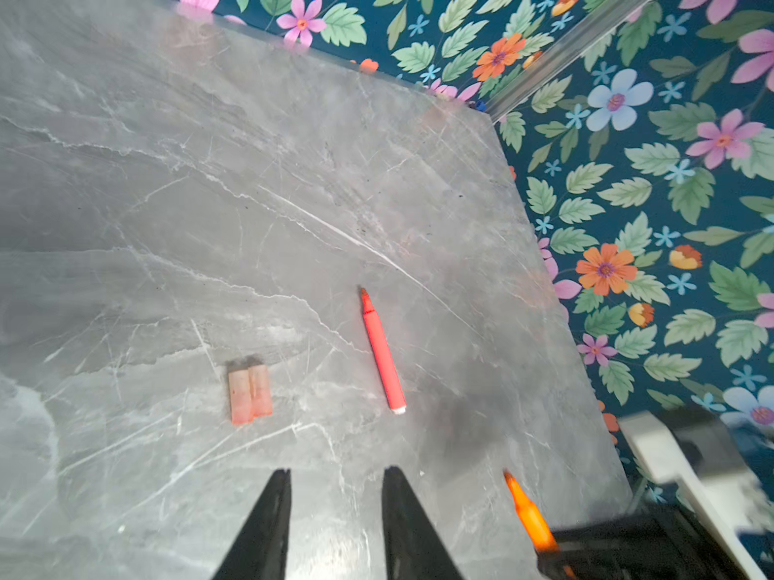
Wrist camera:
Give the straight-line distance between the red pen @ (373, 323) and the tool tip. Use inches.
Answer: 9.8 inches
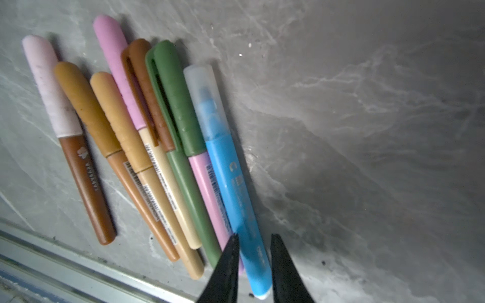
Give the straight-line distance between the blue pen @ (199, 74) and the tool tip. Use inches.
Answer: 3.5 inches
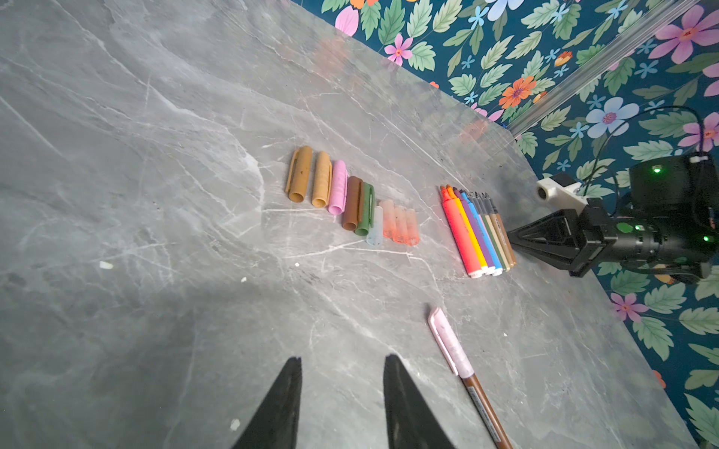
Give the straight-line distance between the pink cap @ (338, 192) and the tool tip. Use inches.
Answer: 6.3 inches
